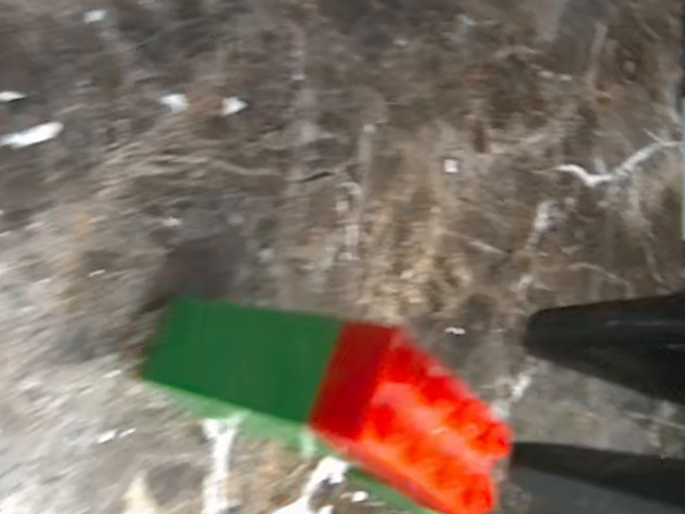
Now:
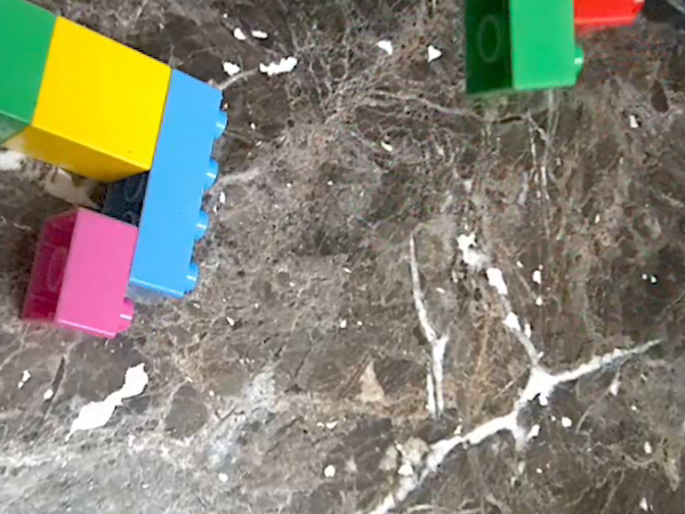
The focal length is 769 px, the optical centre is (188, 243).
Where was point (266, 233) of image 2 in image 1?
[10, 344]
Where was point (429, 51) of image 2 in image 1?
[229, 104]
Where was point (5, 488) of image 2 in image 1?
out of view
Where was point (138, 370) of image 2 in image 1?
out of view
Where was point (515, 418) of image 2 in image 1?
[305, 503]
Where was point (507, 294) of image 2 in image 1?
hidden
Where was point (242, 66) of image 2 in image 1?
out of view
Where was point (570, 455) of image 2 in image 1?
out of view
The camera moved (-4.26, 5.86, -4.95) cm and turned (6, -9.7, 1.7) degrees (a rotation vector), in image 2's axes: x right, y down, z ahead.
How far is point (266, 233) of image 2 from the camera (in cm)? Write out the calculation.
In image 1: (10, 344)
Lens distortion: small
Without the rotation = (10, 344) rotated by (-6, 9.7, -1.7) degrees = (145, 427)
Shift in y = 427 - 233 = 194 px
Pixels from centre = 427 - 243 = 184 px
Depth = (focal length × move down - pixels from centre × move ahead) / shift = (769 × 5.86 - 184 × (-4.95)) / 194 = (4506.34 - (-910.8)) / 194 = 5417.14 / 194 = 27.9 cm
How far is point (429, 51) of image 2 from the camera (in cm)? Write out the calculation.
In image 1: (229, 104)
Lens distortion: small, but non-square pixels can throw off triangulation
Depth ≈ 33.8 cm
